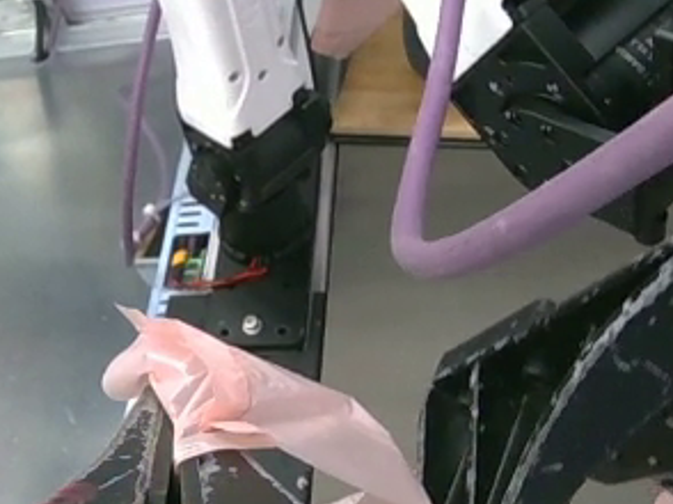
I want to know how far pixel (511, 198) is from the camera.
Answer: Judging by eye, pixel (511, 198) is 66.8 cm from the camera.
pixel (1, 152) vs pixel (497, 340), which is further away
Answer: Of pixel (1, 152) and pixel (497, 340), the more remote from the camera is pixel (1, 152).
Are the camera and pixel (69, 386) less than 100 cm apart? Answer yes or no.
Answer: Yes
Pixel (298, 273) vs pixel (648, 60), which is nearer the lens?
Answer: Between pixel (648, 60) and pixel (298, 273), the nearer to the camera turns out to be pixel (648, 60).
Please report the distance between the lens and pixel (664, 138).
Answer: The z-distance from the camera to pixel (664, 138) is 18.4 cm.
